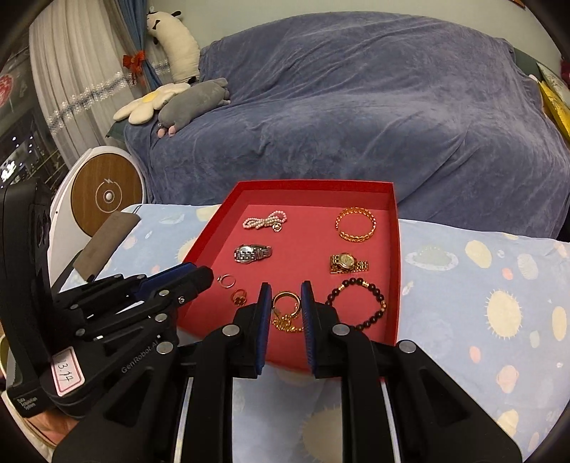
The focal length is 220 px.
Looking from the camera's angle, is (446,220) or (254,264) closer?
(254,264)

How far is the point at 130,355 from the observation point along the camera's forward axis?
0.199 ft

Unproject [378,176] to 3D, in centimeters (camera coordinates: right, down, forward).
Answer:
(29.2, -17.3, 63.2)

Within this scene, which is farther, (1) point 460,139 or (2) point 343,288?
(1) point 460,139

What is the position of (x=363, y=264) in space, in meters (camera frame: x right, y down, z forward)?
(0.091, 0.039, 0.244)

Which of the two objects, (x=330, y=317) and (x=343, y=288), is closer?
(x=330, y=317)

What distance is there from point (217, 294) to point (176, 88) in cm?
129.4

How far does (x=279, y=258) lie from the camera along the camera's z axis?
285 mm

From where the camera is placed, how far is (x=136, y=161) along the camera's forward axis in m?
0.963

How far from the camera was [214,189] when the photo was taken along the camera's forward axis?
3.051 ft

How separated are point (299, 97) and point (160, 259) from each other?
89.9 cm

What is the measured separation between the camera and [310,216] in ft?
1.069

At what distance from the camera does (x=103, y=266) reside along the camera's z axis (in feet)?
1.154

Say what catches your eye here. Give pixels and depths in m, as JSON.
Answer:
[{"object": "red tray", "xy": [397, 271], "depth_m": 0.182}, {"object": "gold watch", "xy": [347, 264], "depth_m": 0.236}, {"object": "round wooden disc", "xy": [107, 196], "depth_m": 0.830}]

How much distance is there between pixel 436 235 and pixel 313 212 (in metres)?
0.186

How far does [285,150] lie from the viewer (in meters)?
0.717

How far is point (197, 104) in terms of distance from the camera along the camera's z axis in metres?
0.938

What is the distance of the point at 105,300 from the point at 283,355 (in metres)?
0.169
